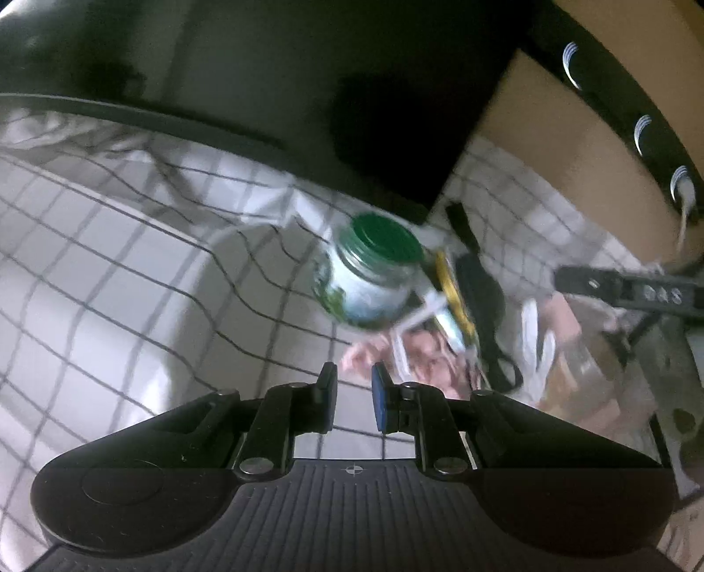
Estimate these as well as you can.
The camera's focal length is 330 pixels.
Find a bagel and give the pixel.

not in frame

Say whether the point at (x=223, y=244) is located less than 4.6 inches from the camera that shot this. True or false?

false

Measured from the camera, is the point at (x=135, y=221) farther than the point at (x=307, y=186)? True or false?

false

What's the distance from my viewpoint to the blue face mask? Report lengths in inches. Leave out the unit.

not visible

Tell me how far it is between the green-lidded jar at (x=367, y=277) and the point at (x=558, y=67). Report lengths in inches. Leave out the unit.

13.9

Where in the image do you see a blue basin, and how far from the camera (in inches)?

can't see any blue basin

